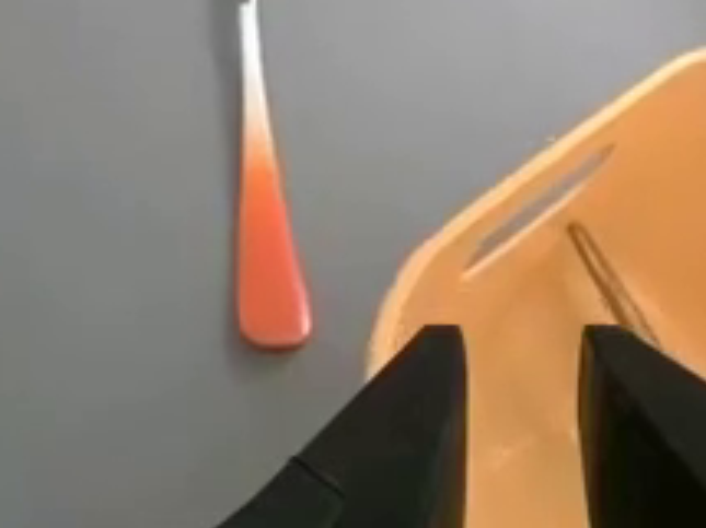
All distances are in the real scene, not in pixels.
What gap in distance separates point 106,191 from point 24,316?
36mm

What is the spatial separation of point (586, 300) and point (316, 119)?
8.3 centimetres

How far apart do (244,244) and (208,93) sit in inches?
1.75

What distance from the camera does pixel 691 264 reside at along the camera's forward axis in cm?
25.6

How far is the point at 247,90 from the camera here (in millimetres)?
271

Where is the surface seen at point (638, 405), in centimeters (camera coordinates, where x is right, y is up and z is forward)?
(2.3, -1.1, 8.6)

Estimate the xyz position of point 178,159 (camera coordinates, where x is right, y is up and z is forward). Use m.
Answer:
(-0.041, 0.026, 0.259)

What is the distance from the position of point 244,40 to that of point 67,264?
78 millimetres

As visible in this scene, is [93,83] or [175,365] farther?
[93,83]

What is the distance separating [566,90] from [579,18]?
0.102 feet

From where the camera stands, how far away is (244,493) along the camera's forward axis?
0.742ft

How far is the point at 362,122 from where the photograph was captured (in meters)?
0.280

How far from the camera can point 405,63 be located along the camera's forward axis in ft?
0.966

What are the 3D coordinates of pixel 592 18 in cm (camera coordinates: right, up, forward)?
(7.5, 7.7, 32.6)

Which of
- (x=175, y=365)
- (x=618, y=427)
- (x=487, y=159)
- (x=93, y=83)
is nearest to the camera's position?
(x=618, y=427)

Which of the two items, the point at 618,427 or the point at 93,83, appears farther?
the point at 93,83

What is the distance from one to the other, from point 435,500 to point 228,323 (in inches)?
6.91

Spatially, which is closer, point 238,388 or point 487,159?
point 238,388

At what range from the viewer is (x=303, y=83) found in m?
0.281

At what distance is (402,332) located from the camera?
6.70 inches

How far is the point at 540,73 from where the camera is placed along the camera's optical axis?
12.11 inches

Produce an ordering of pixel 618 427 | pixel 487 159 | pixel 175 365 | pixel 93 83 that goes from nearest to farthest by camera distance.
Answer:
pixel 618 427
pixel 175 365
pixel 93 83
pixel 487 159

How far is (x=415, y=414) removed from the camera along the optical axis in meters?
0.083
